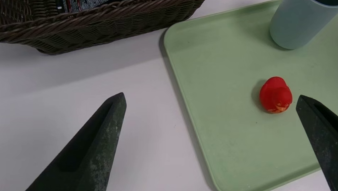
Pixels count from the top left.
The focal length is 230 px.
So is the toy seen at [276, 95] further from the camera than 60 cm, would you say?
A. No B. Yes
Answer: A
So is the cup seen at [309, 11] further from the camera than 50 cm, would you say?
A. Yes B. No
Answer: B
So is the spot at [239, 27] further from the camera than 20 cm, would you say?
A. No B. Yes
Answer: B
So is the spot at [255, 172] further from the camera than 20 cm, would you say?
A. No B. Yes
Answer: B
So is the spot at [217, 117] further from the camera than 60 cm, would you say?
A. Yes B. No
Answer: B
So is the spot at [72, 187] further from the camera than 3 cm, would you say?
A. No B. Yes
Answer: B
